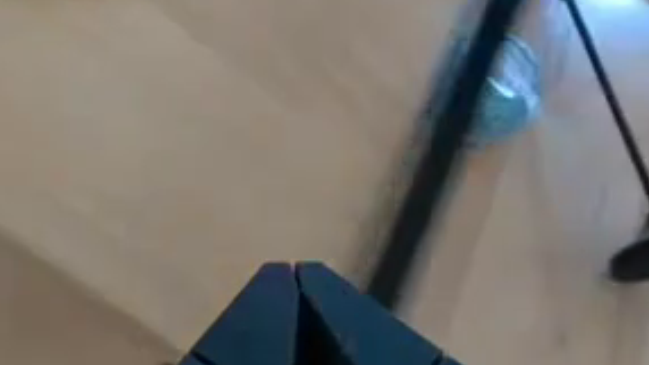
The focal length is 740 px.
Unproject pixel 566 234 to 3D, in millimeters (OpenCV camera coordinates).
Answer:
(138, 30, 451)

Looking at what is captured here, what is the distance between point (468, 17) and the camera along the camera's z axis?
0.848 feet

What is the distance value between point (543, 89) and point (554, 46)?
42mm

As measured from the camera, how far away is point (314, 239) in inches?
7.58

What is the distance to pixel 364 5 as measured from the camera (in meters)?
0.236

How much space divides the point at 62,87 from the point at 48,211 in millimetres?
33

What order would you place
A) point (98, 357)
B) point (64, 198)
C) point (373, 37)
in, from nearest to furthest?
1. point (64, 198)
2. point (373, 37)
3. point (98, 357)

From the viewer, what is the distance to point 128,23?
7.49 inches

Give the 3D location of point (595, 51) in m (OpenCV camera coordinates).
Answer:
(0.179, -0.089, 0.520)

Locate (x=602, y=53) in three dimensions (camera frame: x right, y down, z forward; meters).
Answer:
(0.190, -0.090, 0.539)

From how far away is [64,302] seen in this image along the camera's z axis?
0.973 feet

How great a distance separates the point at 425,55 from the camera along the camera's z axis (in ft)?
0.788

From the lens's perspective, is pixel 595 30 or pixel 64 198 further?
pixel 595 30

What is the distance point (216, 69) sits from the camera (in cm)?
19.9

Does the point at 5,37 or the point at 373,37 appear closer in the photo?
the point at 5,37

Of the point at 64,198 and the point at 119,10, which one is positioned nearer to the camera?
the point at 64,198

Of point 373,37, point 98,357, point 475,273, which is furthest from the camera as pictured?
point 475,273

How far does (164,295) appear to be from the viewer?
16.6 cm

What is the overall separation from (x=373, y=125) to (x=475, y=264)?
211mm

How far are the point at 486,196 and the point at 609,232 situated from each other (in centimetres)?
8.9

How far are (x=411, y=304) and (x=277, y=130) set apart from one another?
0.663 feet

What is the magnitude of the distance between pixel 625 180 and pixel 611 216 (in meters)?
0.034

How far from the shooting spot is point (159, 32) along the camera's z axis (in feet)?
0.637
